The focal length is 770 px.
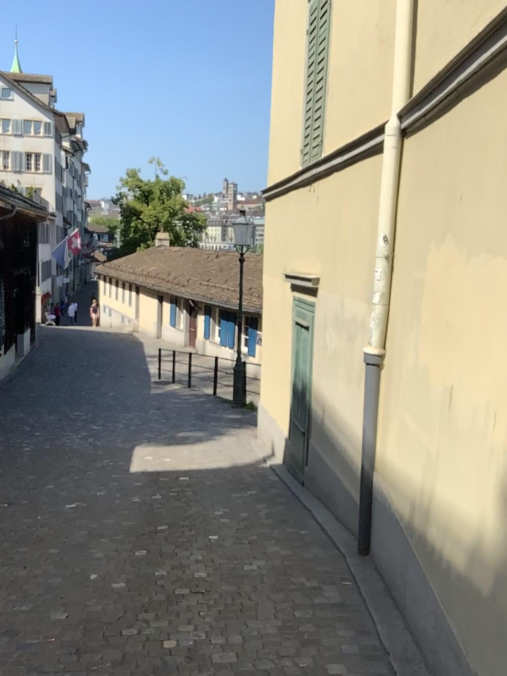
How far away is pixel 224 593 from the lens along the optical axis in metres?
4.43

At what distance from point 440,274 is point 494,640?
1.66 m

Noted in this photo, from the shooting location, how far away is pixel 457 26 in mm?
3529

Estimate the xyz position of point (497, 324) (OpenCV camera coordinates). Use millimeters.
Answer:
(836, -47, 2630)

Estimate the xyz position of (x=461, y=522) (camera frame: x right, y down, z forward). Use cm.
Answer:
(80, 71, 293)

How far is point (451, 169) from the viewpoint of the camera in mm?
3403

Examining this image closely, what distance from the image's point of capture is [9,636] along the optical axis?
3817 millimetres

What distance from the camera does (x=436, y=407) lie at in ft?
11.3

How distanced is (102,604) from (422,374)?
218cm

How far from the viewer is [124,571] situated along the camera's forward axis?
488 centimetres

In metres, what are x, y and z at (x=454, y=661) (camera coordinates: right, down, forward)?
(0.77, 1.24, 2.90)

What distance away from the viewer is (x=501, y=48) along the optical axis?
2.76 metres

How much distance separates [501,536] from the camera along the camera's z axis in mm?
2447

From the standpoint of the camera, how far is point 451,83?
11.2 feet
